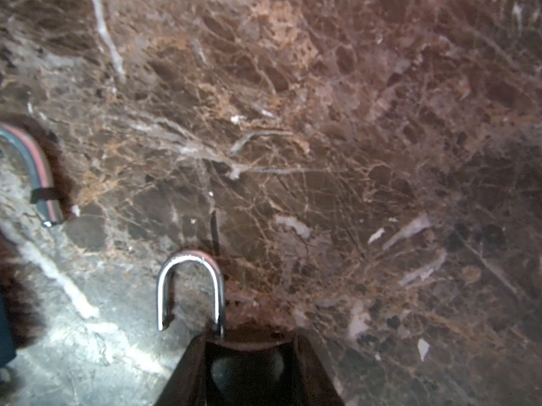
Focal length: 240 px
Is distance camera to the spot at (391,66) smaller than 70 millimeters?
no

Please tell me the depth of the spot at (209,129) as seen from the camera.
approximately 96 millimeters

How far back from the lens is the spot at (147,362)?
approximately 90 millimeters

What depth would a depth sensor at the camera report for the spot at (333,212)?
approximately 104 millimeters

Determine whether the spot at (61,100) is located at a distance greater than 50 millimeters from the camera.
yes

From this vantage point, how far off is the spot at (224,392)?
approximately 82 millimeters

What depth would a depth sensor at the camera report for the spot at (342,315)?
approximately 104 millimeters

